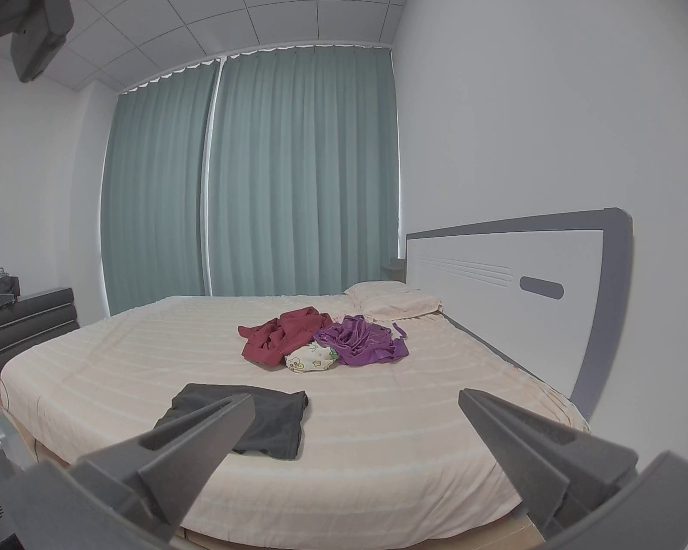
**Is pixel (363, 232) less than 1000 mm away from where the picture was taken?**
Nope.

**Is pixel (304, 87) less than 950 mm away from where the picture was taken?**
Nope.

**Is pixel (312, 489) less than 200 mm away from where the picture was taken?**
Nope.

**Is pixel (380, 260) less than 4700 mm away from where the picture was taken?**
Yep.

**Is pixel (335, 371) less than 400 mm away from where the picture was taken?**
Nope.

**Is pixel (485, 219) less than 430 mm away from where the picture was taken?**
Nope.

